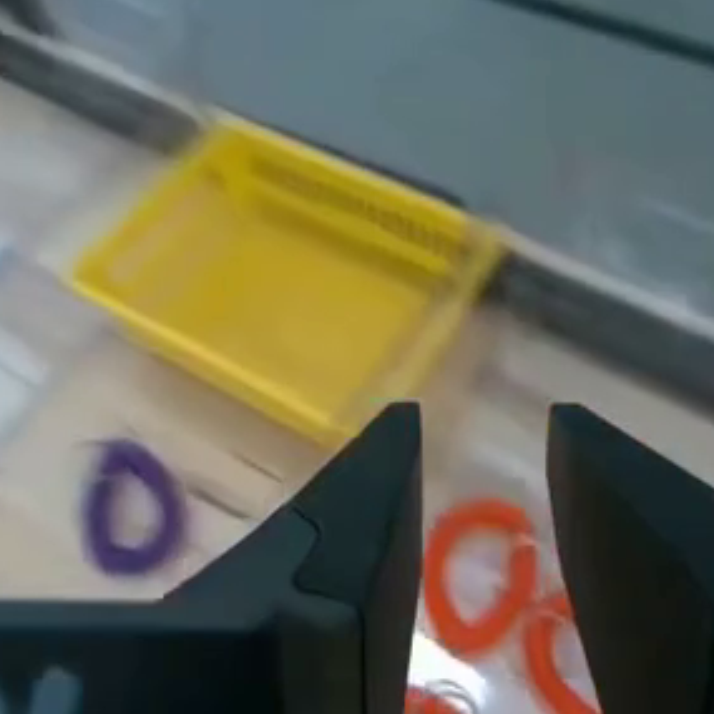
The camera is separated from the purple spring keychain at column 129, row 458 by 347mm.
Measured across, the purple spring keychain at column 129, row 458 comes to 42mm.
